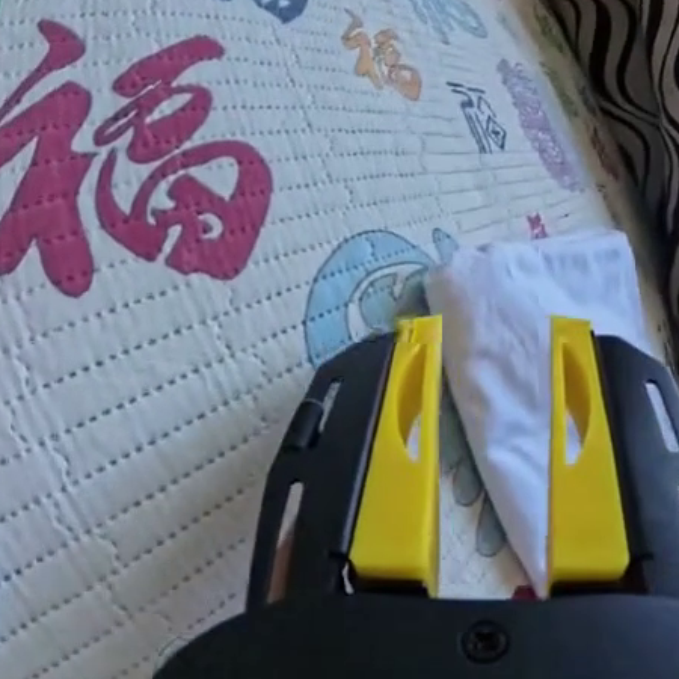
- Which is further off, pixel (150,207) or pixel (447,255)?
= pixel (447,255)
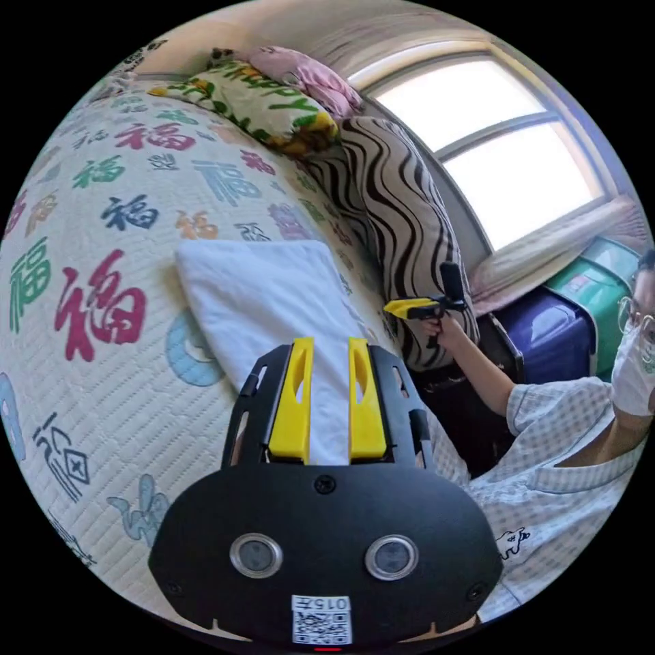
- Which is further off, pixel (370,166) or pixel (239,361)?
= pixel (370,166)
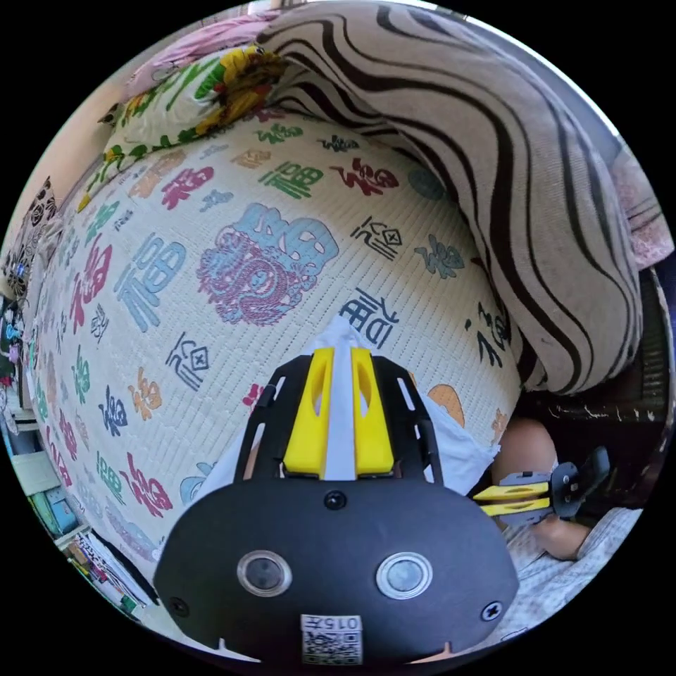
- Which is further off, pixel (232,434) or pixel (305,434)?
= pixel (232,434)
